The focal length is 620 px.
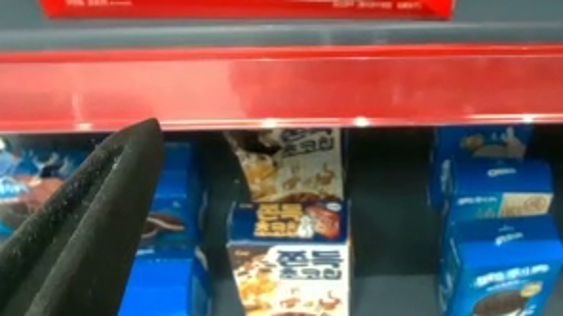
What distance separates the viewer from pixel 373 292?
0.661m

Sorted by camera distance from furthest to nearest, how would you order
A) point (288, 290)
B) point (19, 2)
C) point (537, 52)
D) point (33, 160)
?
point (33, 160) → point (288, 290) → point (19, 2) → point (537, 52)

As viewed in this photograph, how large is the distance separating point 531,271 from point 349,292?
6.72 inches

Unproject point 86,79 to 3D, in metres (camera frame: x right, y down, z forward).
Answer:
(-0.100, -0.041, 0.340)

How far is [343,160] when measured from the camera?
675mm

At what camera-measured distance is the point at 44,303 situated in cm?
8.7

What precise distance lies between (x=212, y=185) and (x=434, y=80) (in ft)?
1.483

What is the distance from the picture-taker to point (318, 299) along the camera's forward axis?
598mm

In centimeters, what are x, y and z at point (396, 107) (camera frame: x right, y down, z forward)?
(6.1, -2.6, 32.7)

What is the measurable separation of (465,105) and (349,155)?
1.456 feet

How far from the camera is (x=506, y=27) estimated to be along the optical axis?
309mm

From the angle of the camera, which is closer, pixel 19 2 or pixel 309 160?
pixel 19 2

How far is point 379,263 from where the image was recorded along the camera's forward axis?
2.233 ft

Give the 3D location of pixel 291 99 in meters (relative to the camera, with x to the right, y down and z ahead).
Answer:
(0.007, -0.030, 0.333)

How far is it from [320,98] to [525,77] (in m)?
0.106

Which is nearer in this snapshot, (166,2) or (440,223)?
(166,2)

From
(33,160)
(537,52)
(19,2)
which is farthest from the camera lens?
(33,160)

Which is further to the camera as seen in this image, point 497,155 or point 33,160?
point 33,160

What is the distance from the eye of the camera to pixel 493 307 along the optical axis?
1.918 ft

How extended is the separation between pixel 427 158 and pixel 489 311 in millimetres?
222

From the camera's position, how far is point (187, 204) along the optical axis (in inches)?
24.92

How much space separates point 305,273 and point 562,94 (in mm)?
317

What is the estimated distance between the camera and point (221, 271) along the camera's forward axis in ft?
2.267
